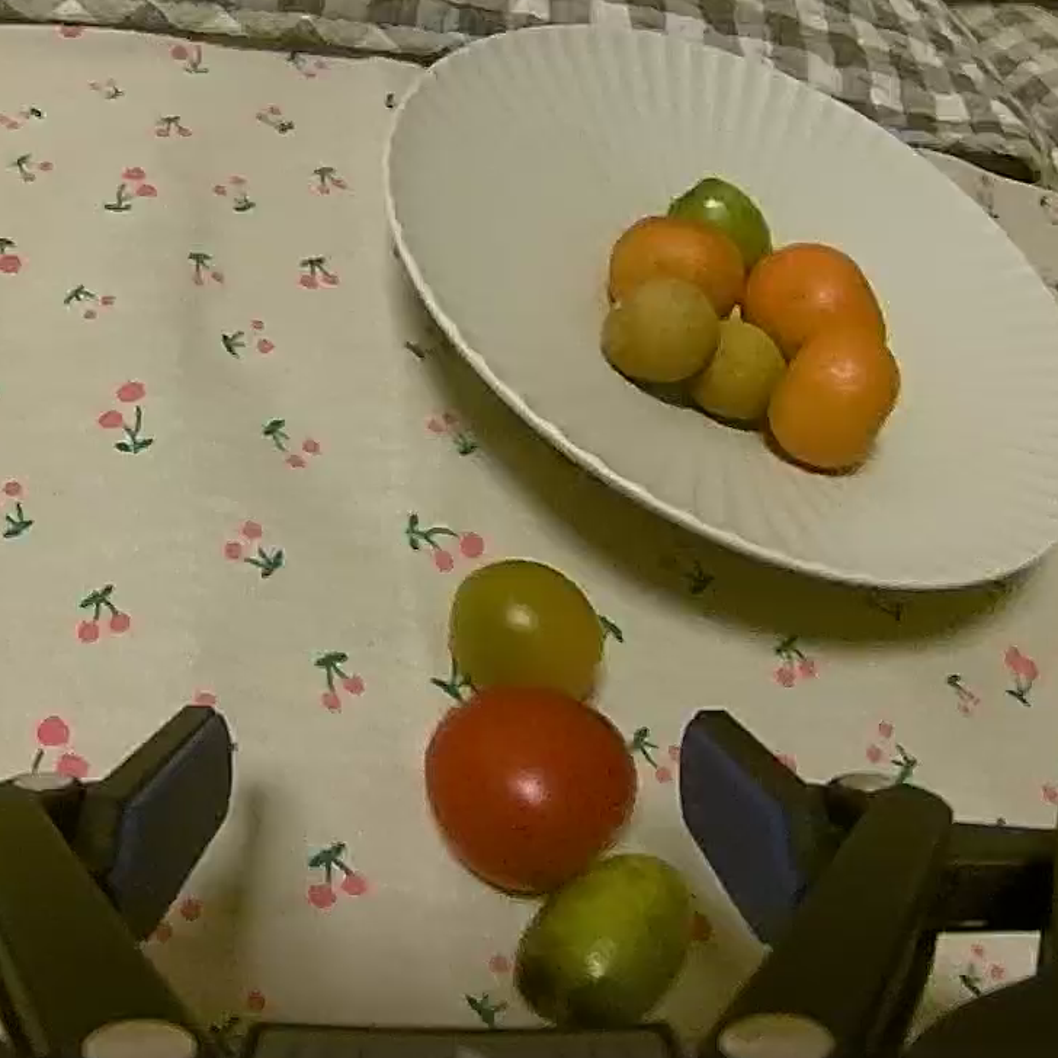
Q1. With y measured upward from the image's bottom edge, is the y of the yellow-green fruit at (660, 334) less than the y of the red tomato at (523, 773)?
A1. no

Q2. Trimming the picture strip by strip from its top, does the red tomato at (523, 773) survive longer than the yellow-green fruit at (660, 334)?
A2. yes

